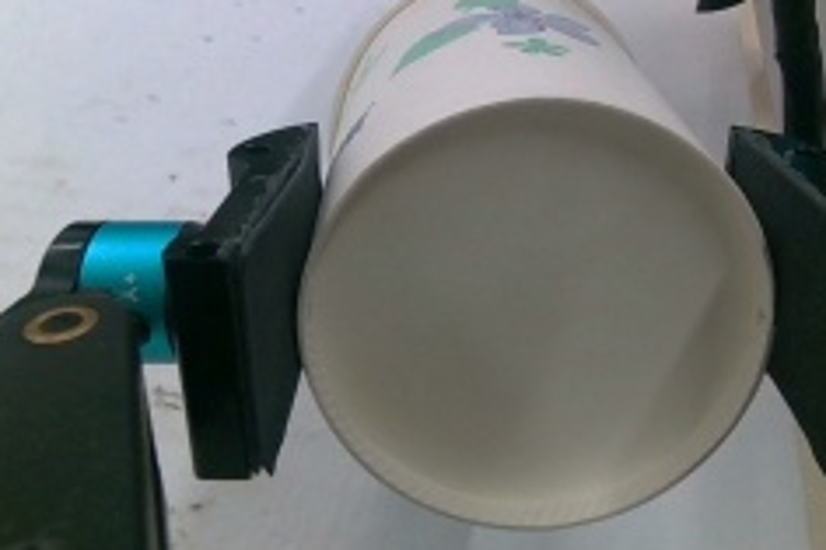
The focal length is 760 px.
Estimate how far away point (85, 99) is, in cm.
27.9
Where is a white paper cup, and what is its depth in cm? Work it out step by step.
Location: (533, 289)
Endpoints: (323, 410), (683, 131)
Span in the image = sqrt((683 - 323)**2 + (410 - 131)**2) = 455 px
Physical span ~ 5.1 cm
Distance = focal length * physical span / span in the image = 760 * 5.1 / 455 = 8.5 cm
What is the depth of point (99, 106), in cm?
27.6
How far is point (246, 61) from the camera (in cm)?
30.3
